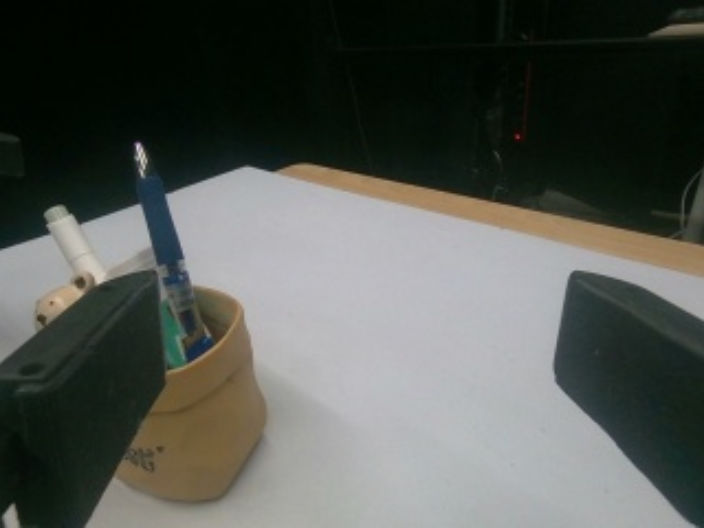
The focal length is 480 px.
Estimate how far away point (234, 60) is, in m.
1.347
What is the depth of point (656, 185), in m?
1.528
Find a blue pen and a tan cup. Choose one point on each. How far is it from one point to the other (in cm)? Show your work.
Blue pen: pixel (150, 192), depth ~ 20.7 cm
Tan cup: pixel (203, 425), depth ~ 19.9 cm
Offset across the image ~ 10.1 cm
Depth offset = 20.7 - 19.9 = 0.8 cm
Distance = sqrt(offset across the image**2 + depth offset**2) = sqrt(10.1**2 + 0.8**2) = 10.1 cm
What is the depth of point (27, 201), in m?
0.987
